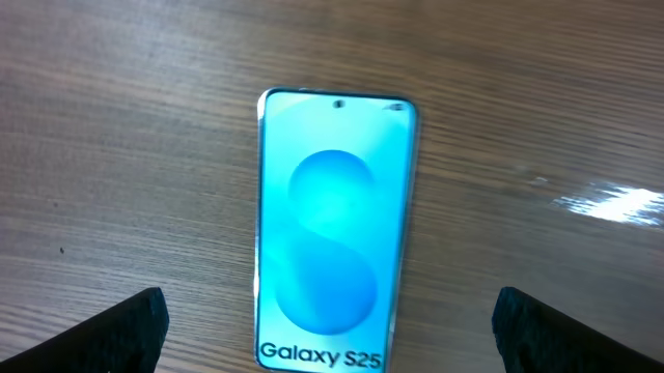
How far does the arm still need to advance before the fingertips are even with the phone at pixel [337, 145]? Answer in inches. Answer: 3.1 in
